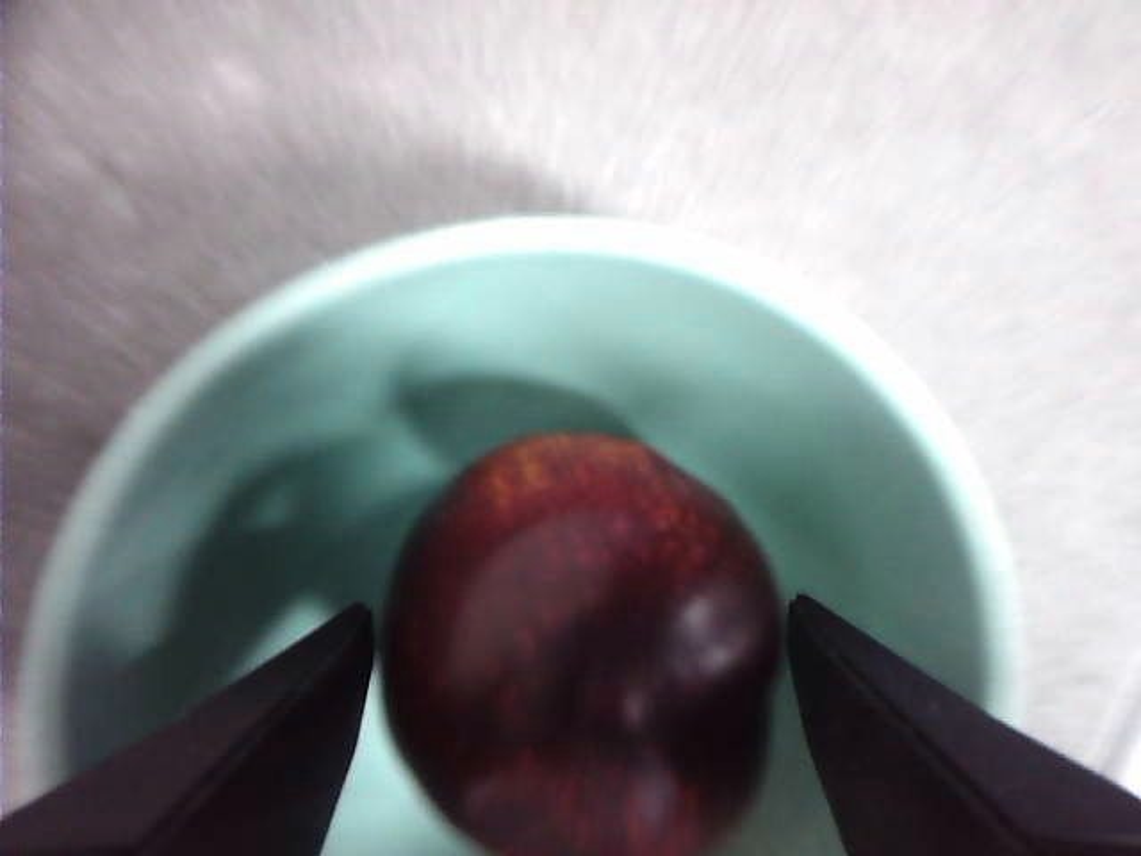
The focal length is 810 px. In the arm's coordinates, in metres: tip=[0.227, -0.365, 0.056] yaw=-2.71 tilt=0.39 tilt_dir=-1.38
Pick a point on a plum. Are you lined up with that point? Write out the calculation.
Plum: pixel (580, 644)
Going straight down, the gripper lands at: (590, 623)
Gap right in the image ≈ -0.004 m
Gap up in the image ≈ 0.004 m
Image right, in the arm's axes = (cos(yaw), sin(yaw)) = (cos(-2.71), sin(-2.71)) = (-0.908, -0.418)
Image up, in the arm's axes = (-sin(yaw), cos(yaw)) = (0.418, -0.908)
Move = gap right × image right + gap up × image up = -0.004 × (-0.908, -0.418) + 0.004 × (0.418, -0.908) = (0.005, -0.002) m
Goal = tip + move = (0.227, -0.365) + (0.005, -0.002) = (0.232, -0.367) m
Length of the move = √(0.005² + (-0.002)²) = 0.005 m
Lined up (within 0.02 m)? 0.005 < 0.02, so yes
